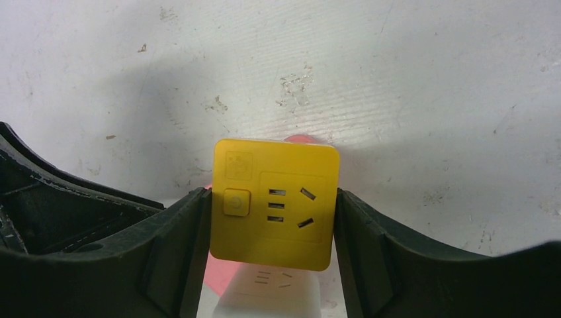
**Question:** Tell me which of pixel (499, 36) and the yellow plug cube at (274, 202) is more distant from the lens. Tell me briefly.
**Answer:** Pixel (499, 36) is the farther one.

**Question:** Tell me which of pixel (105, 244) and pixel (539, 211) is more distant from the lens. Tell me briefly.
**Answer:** Pixel (539, 211) is the farther one.

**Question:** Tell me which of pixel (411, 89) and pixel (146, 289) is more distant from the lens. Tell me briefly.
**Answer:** Pixel (411, 89) is the farther one.

